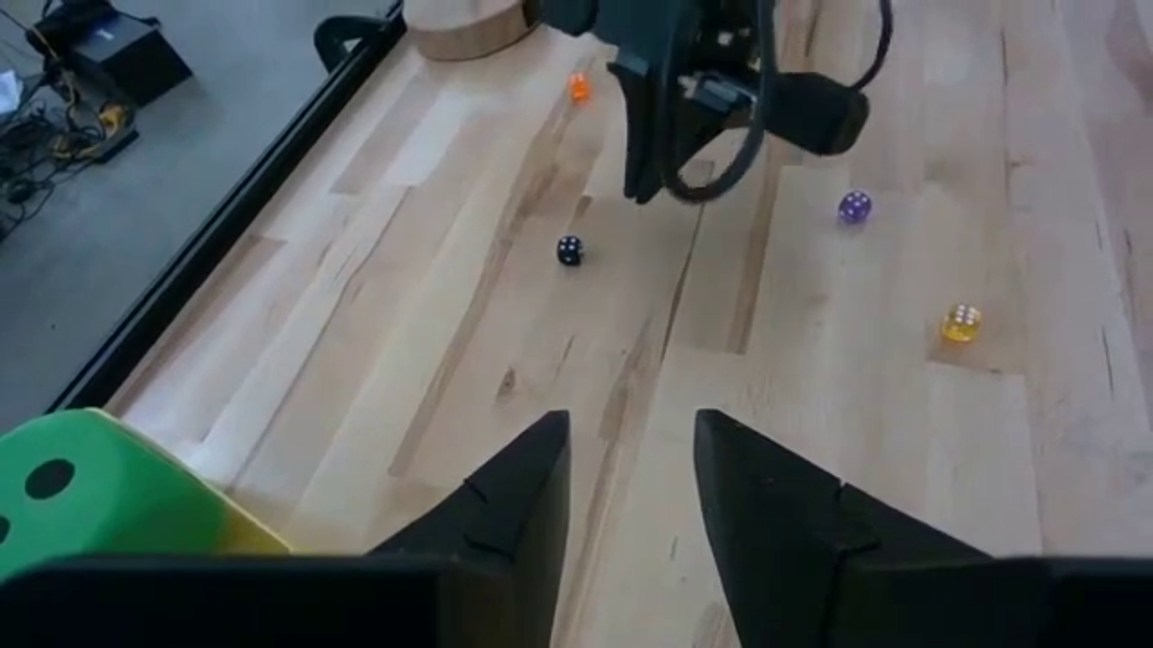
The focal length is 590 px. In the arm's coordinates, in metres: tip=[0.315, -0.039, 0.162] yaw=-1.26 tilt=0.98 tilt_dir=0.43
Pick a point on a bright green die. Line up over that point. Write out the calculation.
Bright green die: pixel (98, 497)
Spot straight below the gripper: (681, 607)
Gap right in the picture ≈ -0.233 m
Gap up in the picture ≈ 0.035 m
Picture right, in the arm's axes = (cos(yaw), sin(yaw)) = (cos(-1.26), sin(-1.26)) = (0.306, -0.952)
Picture up, in the arm's axes = (-sin(yaw), cos(yaw)) = (0.952, 0.306)
Move = gap right * picture right + gap up * picture up = -0.233 * (0.306, -0.952) + 0.035 * (0.952, 0.306) = (-0.038, 0.233) m
Goal = tip + move = (0.315, -0.039) + (-0.038, 0.233) = (0.277, 0.194) m
Distance to move = sqrt((-0.038)^2 + 0.233^2) = 0.236 m
Lined up to begin with (within 0.02 m)? 0.236 >= 0.02, so no
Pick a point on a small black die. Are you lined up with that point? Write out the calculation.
Small black die: pixel (570, 249)
Spot straight below the gripper: (681, 607)
Gap right in the picture ≈ -0.049 m
Gap up in the picture ≈ 0.210 m
Picture right, in the arm's axes = (cos(yaw), sin(yaw)) = (cos(-1.26), sin(-1.26)) = (0.306, -0.952)
Picture up, in the arm's axes = (-sin(yaw), cos(yaw)) = (0.952, 0.306)
Move = gap right * picture right + gap up * picture up = -0.049 * (0.306, -0.952) + 0.210 * (0.952, 0.306) = (0.185, 0.111) m
Goal = tip + move = (0.315, -0.039) + (0.185, 0.111) = (0.500, 0.072) m
Distance to move = sqrt(0.185^2 + 0.111^2) = 0.216 m
Lined up (within 0.02 m)? 0.216 >= 0.02, so no
